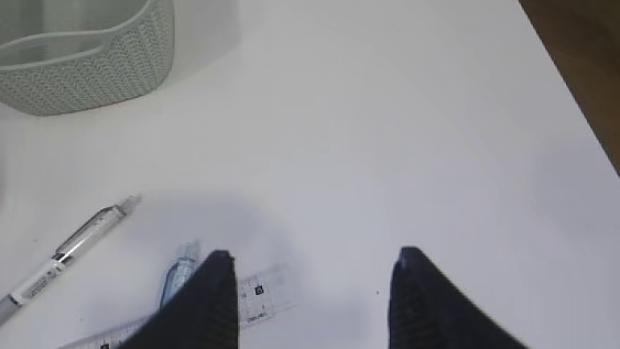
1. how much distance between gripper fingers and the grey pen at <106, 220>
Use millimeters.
286 millimeters.
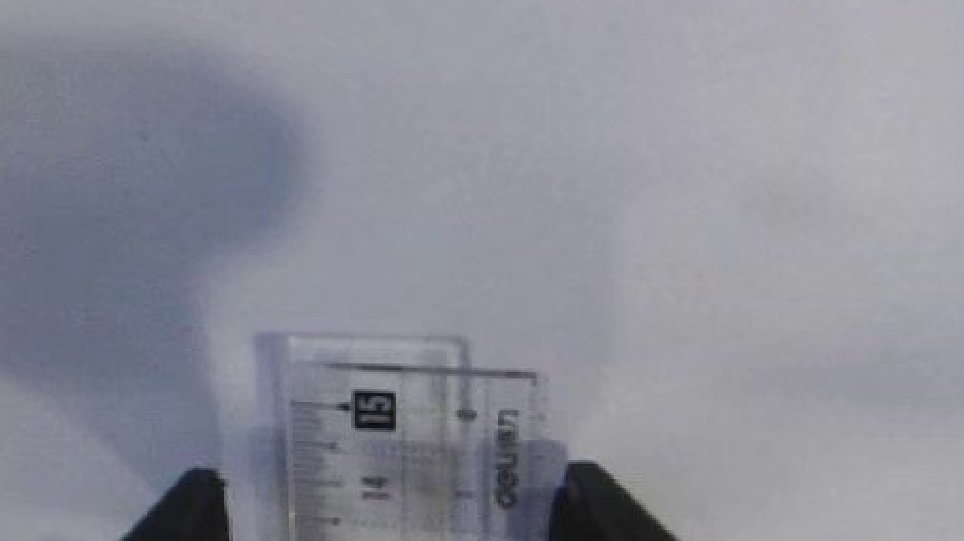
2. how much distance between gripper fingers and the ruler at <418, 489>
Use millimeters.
7 millimeters.
